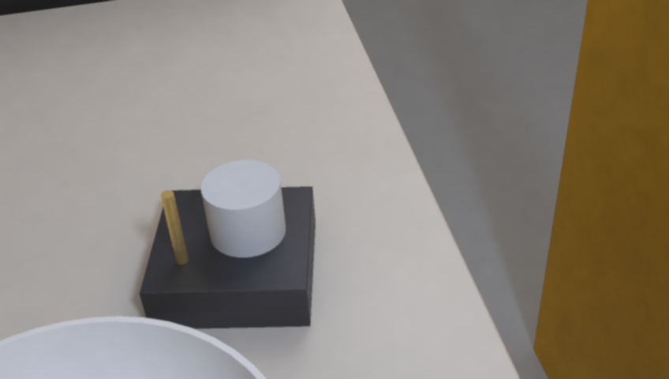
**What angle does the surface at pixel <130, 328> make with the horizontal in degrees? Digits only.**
89

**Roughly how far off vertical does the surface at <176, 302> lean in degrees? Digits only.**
0

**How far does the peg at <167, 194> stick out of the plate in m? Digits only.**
0.058

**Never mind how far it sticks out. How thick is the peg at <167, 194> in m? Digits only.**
0.008

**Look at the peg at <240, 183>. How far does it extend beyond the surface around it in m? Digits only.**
0.042

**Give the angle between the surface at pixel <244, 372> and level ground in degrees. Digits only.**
89

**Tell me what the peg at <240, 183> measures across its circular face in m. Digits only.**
0.053

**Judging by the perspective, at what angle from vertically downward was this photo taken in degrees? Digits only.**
51

